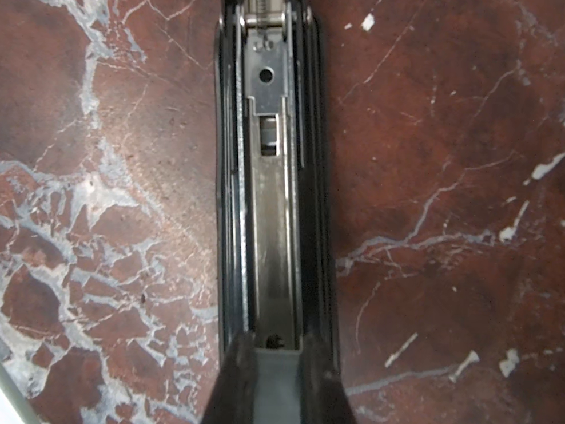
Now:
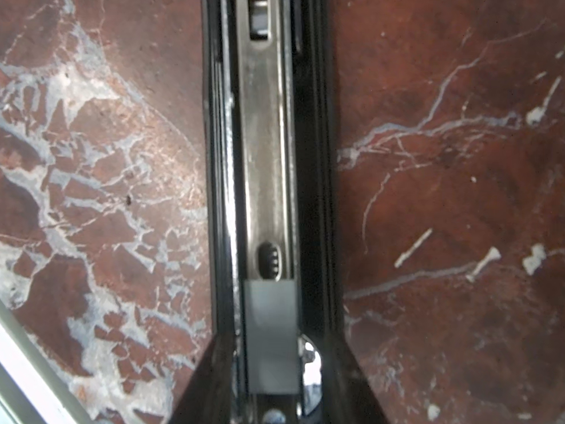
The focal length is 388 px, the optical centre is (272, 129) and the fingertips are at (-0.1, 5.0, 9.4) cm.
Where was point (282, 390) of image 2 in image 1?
out of view
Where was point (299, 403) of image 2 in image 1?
out of view
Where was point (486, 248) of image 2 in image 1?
[466, 352]
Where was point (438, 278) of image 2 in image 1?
[424, 378]
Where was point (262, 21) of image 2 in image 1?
[271, 139]
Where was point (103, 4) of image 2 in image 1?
[127, 122]
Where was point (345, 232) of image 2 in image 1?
[340, 333]
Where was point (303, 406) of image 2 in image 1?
out of view
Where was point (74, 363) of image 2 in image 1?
out of view
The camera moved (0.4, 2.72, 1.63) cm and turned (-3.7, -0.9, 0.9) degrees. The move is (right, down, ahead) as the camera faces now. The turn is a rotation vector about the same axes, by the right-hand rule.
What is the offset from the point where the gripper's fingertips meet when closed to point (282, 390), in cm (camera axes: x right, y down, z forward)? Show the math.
Same point in image 1: out of view, so can't triangulate
Estimated depth ~ 9.5 cm
Right of the camera ~ 0.3 cm
Down from the camera ~ 6.0 cm
Offset = (right, down, depth) - fingertips = (0.3, 6.0, 9.5) - (-0.1, 5.0, 9.4) = (0.4, 1.0, 0.1) cm
Between the fingers? yes
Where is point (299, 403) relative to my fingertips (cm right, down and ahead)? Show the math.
Same point in image 1: out of view, so can't triangulate
Estimated depth ~ 9.7 cm
Right of the camera ~ 0.7 cm
Down from the camera ~ 6.4 cm
Offset = (right, down, depth) - fingertips = (0.7, 6.4, 9.7) - (-0.1, 5.0, 9.4) = (0.8, 1.4, 0.3) cm
Between the fingers? maybe
